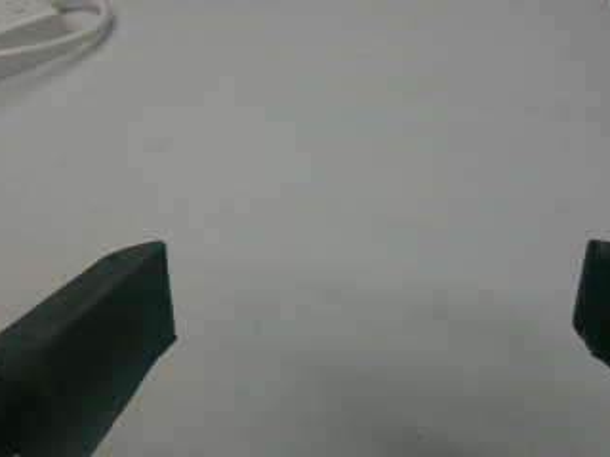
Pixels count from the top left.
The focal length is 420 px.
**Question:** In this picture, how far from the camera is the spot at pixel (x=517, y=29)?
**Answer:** about 10.5 inches

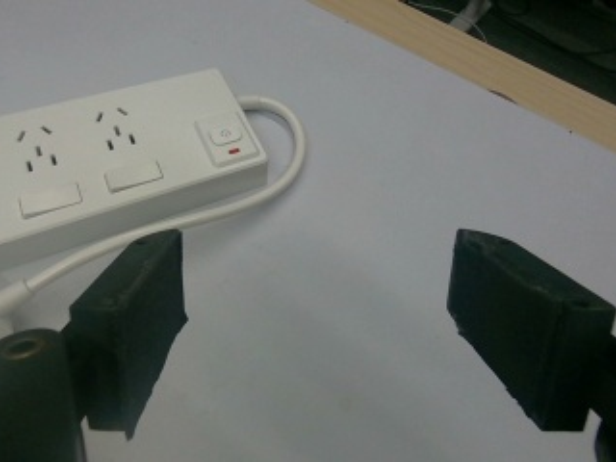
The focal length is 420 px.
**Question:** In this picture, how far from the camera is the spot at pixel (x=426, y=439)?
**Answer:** about 8.0 inches

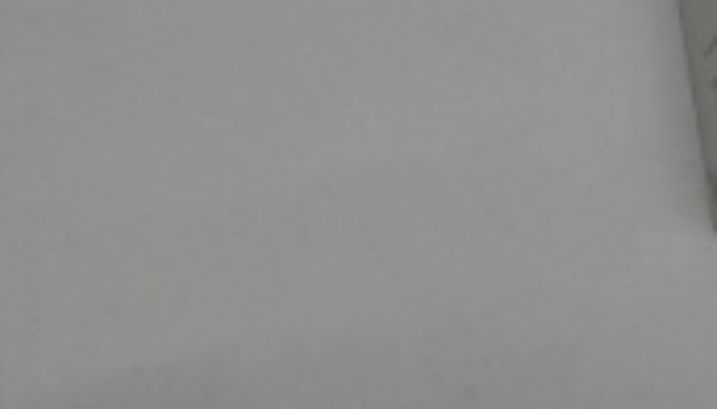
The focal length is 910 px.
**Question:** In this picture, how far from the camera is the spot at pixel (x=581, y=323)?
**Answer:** about 7.1 inches

